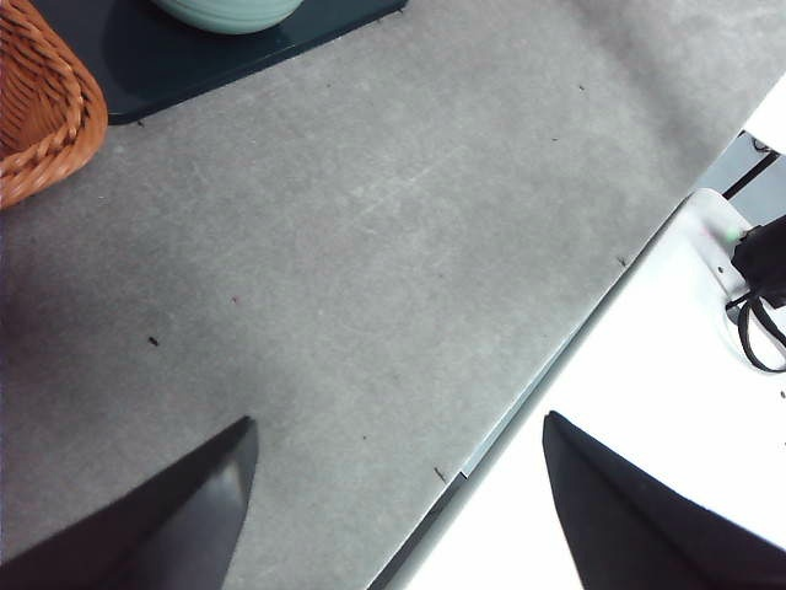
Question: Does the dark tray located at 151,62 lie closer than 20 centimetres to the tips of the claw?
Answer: No

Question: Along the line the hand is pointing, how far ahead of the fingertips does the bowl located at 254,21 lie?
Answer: 25.1 centimetres

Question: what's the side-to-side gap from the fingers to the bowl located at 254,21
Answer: Left by 8.6 centimetres

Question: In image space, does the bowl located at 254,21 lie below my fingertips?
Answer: No

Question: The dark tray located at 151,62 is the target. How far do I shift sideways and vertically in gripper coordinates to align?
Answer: Left by 14.0 centimetres and up by 8.4 centimetres

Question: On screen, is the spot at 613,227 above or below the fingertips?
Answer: Above

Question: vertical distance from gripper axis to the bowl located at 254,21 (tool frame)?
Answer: Up by 10.6 centimetres

